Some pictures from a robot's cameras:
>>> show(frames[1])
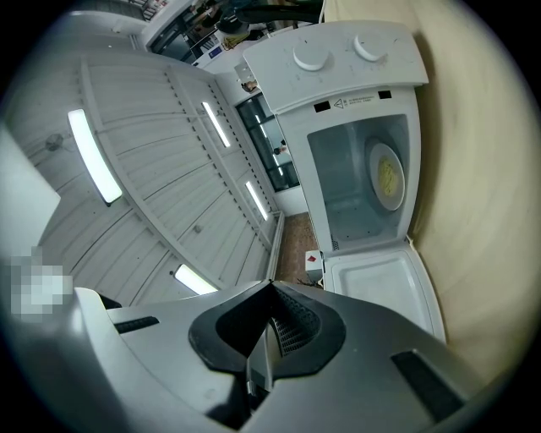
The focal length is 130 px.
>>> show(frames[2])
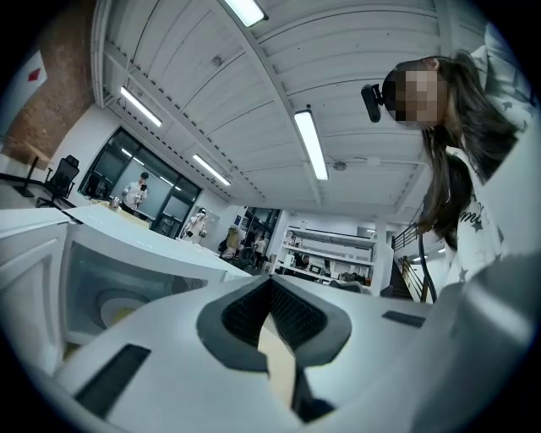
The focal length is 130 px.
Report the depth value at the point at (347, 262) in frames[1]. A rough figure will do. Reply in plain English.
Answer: The point at (347, 262) in frames[1] is at a depth of 208 mm.
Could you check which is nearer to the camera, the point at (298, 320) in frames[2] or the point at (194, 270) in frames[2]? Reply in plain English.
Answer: Depth-wise, of the point at (298, 320) in frames[2] and the point at (194, 270) in frames[2], the nearer is the point at (298, 320) in frames[2].
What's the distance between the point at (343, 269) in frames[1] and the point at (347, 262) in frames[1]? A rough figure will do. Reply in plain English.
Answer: The distance separating the point at (343, 269) in frames[1] and the point at (347, 262) in frames[1] is roughly 18 mm.
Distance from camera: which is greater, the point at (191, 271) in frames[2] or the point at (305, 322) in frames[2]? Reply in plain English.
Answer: Given the point at (191, 271) in frames[2] and the point at (305, 322) in frames[2], the farther one from the lens is the point at (191, 271) in frames[2].
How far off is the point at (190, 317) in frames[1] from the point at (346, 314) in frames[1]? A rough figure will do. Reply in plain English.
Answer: Taking depth into account, the point at (346, 314) in frames[1] and the point at (190, 317) in frames[1] are 79 mm apart.
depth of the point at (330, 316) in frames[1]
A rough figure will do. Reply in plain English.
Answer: Seen from the camera, the point at (330, 316) in frames[1] lies at a depth of 52 mm.
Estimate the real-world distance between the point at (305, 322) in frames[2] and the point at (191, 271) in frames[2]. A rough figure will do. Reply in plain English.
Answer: The straight-line distance between the point at (305, 322) in frames[2] and the point at (191, 271) in frames[2] is 229 mm.
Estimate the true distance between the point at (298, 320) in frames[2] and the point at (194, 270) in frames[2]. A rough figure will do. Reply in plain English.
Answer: The point at (298, 320) in frames[2] and the point at (194, 270) in frames[2] are 222 mm apart.
